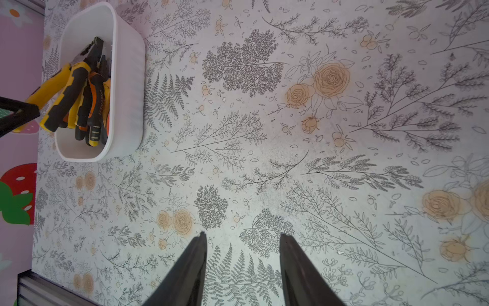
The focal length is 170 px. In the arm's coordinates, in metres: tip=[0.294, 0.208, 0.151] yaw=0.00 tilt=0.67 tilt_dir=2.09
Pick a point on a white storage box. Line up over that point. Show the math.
White storage box: at (97, 21)
Spot straight below the gripper: (280, 203)
Gap right in the image ~ -0.320 m
Gap up in the image ~ 0.290 m
Image right, in the arm's axes = (cos(yaw), sin(yaw)) = (cos(0.00), sin(0.00)) = (1.000, 0.000)
Image up, in the arm's axes = (-sin(yaw), cos(yaw)) = (0.000, 1.000)
Move = gap right * image right + gap up * image up = -0.320 * (1.000, 0.000) + 0.290 * (0.000, 1.000) = (-0.320, 0.290) m
New position = tip + move = (0.294, 0.208) + (-0.320, 0.290) = (-0.026, 0.498) m
Length of the move = sqrt((-0.320)**2 + 0.290**2) = 0.432 m
Already lined up (within 0.02 m)? 0.432 >= 0.02, so no
